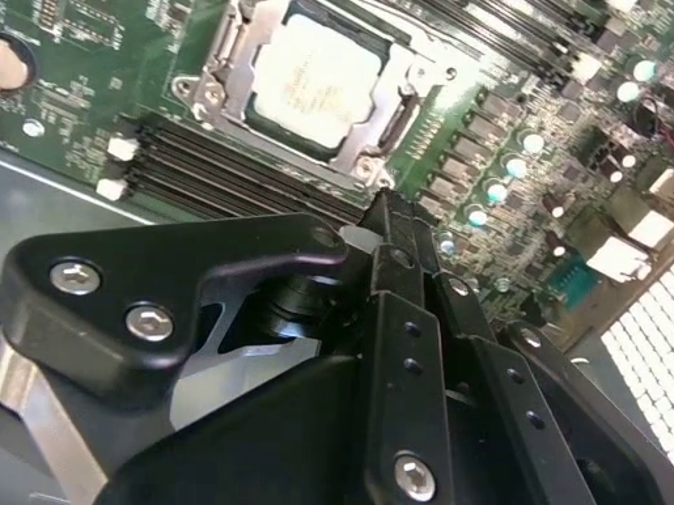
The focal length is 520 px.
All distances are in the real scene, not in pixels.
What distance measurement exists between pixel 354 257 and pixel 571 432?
57 millimetres

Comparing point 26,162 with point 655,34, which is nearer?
point 655,34

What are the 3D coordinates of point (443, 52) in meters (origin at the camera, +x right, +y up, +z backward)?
(0.042, 0.079, -0.203)

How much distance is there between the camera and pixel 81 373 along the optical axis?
6.8cm

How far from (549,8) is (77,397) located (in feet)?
0.655

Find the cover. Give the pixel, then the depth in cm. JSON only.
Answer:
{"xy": [223, 56], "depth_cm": 20.2}

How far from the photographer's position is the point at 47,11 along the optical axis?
201 millimetres

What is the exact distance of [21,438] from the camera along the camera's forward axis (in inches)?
3.06

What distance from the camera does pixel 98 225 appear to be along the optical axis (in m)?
0.229

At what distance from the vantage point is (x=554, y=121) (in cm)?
21.7

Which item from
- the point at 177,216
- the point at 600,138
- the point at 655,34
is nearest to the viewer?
the point at 655,34

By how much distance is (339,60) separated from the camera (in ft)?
0.654

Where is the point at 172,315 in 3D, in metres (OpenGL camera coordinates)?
(-0.023, -0.009, -0.073)

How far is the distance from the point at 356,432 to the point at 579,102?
194mm

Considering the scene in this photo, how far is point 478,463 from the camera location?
77mm

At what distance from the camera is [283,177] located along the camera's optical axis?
0.764 feet

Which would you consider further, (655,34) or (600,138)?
(600,138)
